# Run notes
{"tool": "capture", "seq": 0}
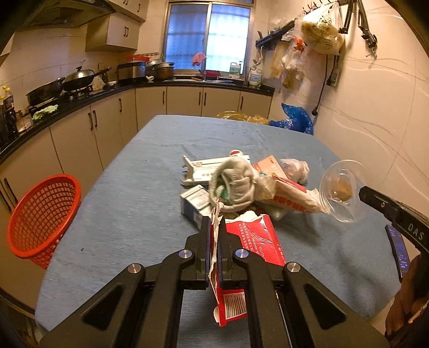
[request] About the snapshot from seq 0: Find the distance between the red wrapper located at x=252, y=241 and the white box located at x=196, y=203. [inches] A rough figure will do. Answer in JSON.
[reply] {"answer_in": 4}
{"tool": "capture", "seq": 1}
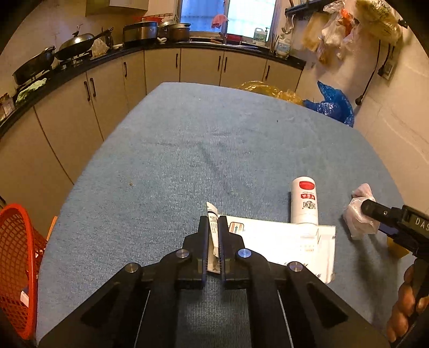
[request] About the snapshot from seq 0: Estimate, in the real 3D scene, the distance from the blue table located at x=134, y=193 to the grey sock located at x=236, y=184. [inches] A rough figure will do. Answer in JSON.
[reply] {"answer_in": 7}
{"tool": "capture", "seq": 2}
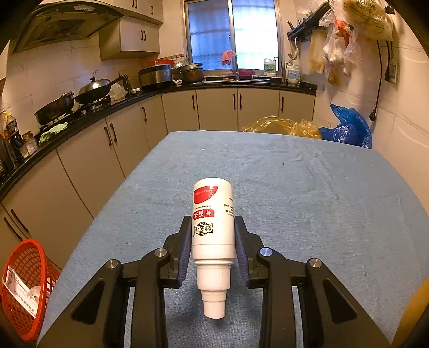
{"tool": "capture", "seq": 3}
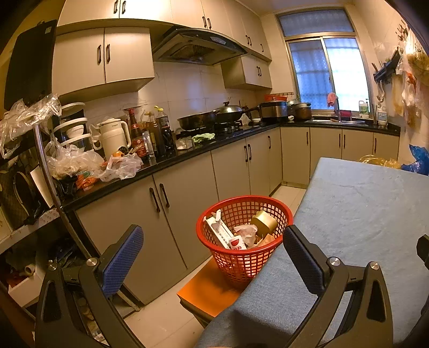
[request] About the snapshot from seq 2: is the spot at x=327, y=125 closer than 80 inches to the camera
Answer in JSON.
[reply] {"answer": true}
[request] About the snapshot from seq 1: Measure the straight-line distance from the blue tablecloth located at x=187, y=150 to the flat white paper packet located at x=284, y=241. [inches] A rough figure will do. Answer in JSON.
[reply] {"answer_in": 6}
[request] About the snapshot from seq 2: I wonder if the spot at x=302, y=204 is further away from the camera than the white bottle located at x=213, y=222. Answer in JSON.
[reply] {"answer": true}
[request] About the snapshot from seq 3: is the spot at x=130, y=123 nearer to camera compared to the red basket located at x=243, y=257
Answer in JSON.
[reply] {"answer": false}
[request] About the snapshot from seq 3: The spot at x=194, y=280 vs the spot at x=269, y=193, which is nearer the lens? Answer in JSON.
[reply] {"answer": "spot at x=194, y=280"}
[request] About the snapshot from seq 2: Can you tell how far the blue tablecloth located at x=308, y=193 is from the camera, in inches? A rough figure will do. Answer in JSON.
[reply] {"answer_in": 9}
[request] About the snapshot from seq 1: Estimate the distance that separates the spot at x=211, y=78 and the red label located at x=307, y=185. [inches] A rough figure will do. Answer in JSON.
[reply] {"answer_in": 56}
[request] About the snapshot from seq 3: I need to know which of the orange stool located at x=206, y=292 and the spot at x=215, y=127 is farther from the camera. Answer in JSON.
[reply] {"answer": "spot at x=215, y=127"}
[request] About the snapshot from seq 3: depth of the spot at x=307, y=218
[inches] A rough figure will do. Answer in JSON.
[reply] {"answer_in": 12}
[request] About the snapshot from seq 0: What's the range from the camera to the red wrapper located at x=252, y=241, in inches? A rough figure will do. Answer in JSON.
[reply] {"answer_in": 5}
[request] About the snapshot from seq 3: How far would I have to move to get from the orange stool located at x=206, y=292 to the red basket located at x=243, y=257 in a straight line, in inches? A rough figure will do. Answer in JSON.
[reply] {"answer_in": 7}
